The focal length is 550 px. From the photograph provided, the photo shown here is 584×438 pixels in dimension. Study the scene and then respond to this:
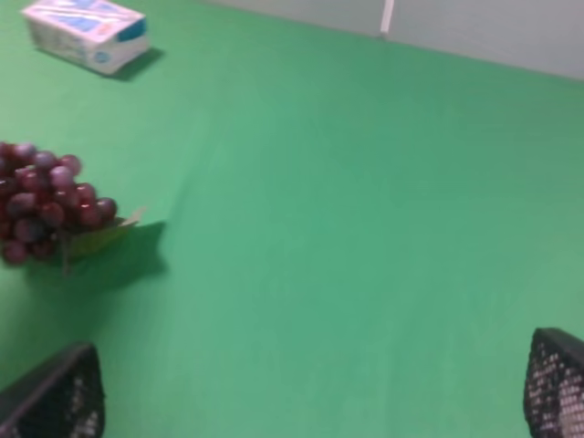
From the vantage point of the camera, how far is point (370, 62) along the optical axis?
24.37 inches

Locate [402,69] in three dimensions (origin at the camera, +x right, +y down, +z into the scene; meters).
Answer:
(0.125, -0.169, 0.613)

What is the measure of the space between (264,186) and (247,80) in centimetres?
15.8

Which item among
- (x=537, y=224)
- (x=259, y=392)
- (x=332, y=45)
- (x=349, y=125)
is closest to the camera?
(x=259, y=392)

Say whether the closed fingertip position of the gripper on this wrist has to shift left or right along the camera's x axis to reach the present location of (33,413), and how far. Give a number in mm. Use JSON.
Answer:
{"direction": "left", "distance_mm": 47}

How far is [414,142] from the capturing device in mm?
534

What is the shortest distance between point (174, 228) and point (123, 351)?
4.44 inches

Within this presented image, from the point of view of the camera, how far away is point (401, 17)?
61.6 centimetres

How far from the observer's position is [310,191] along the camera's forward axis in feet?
1.60

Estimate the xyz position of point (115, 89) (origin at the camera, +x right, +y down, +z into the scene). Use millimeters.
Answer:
(-179, -136, 568)

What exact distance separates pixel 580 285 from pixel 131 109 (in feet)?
1.42

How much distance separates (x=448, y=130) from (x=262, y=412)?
13.28 inches

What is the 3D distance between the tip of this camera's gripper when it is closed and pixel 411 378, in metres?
0.28

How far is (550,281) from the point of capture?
1.418ft

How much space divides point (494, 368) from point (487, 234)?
0.12 m

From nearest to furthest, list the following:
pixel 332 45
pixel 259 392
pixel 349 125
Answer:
pixel 259 392 → pixel 349 125 → pixel 332 45

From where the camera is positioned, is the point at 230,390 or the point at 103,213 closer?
the point at 230,390

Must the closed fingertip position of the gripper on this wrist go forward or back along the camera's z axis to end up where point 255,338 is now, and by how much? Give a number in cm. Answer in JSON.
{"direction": "forward", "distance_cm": 27.0}

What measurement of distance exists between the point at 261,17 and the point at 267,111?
179 millimetres

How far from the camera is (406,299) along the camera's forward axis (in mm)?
416

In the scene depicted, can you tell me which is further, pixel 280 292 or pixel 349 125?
pixel 349 125

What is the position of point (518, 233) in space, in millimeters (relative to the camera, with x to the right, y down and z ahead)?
(191, 9, 464)

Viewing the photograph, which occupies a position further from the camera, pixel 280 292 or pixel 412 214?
pixel 412 214

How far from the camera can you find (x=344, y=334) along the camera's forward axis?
0.40 metres

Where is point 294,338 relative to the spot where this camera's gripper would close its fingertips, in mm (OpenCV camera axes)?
(-2, 52, 272)

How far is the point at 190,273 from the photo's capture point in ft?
1.39

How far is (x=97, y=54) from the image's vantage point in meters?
0.56
